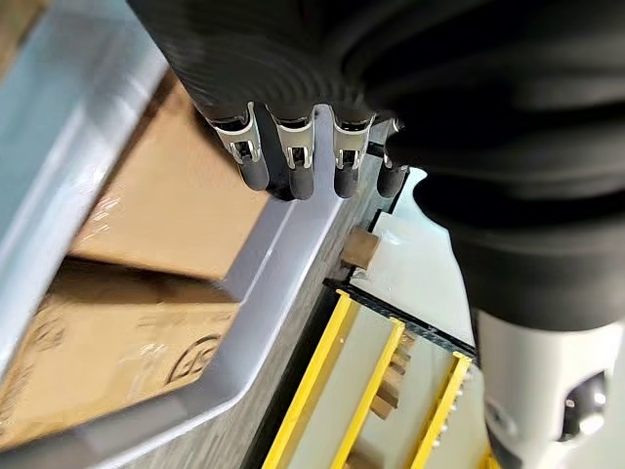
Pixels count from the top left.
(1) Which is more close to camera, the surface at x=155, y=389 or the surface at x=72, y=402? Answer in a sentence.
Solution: Comparing how far the surface at x=155, y=389 and the surface at x=72, y=402 are from the camera, the nearer is the surface at x=72, y=402.
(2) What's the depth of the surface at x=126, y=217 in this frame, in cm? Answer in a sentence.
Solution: The distance between the lens and the surface at x=126, y=217 is 25.1 cm.
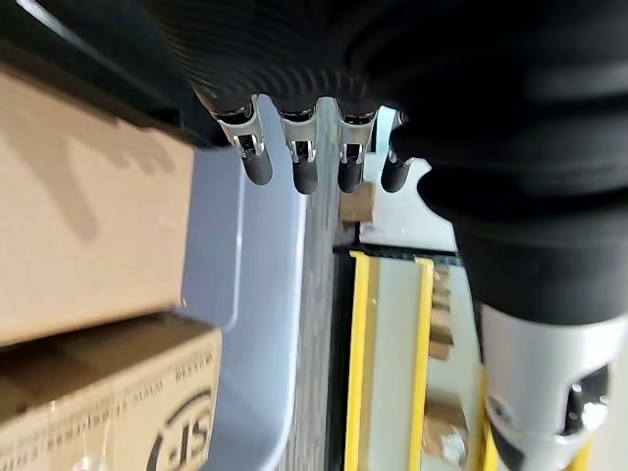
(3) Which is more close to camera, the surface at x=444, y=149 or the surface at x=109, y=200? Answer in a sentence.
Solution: Comparing how far the surface at x=444, y=149 and the surface at x=109, y=200 are from the camera, the nearer is the surface at x=444, y=149.
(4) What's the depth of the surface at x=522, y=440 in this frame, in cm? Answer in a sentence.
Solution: The distance between the lens and the surface at x=522, y=440 is 7.8 cm.
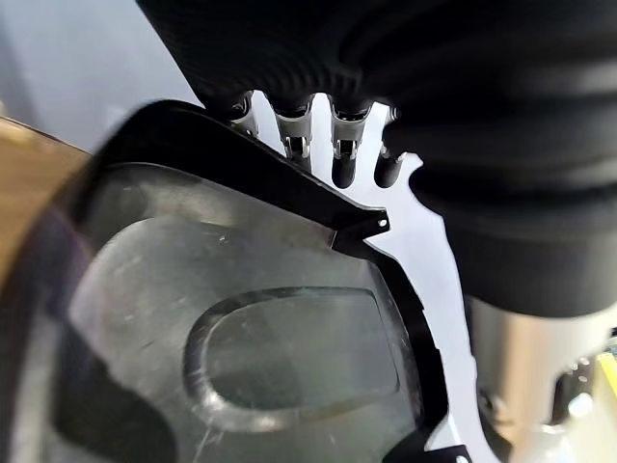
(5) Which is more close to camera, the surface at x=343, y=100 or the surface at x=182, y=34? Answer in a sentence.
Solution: Comparing how far the surface at x=343, y=100 and the surface at x=182, y=34 are from the camera, the nearer is the surface at x=182, y=34.
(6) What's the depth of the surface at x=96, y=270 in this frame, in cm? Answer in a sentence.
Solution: The distance between the lens and the surface at x=96, y=270 is 10.4 cm.
